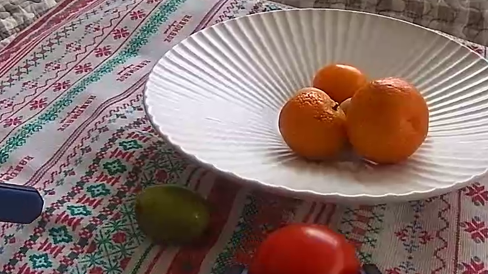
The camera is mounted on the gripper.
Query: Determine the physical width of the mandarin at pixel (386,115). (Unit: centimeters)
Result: Roughly 3.9 cm.
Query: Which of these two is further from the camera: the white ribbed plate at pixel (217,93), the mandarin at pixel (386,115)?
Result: The more distant is the white ribbed plate.
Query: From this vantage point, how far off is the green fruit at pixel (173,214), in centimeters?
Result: Approximately 18.8 cm.
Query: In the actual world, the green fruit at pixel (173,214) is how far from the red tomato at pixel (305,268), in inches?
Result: I get 3.3 in.
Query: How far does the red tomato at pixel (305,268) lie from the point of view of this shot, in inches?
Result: Maybe 5.0 in.
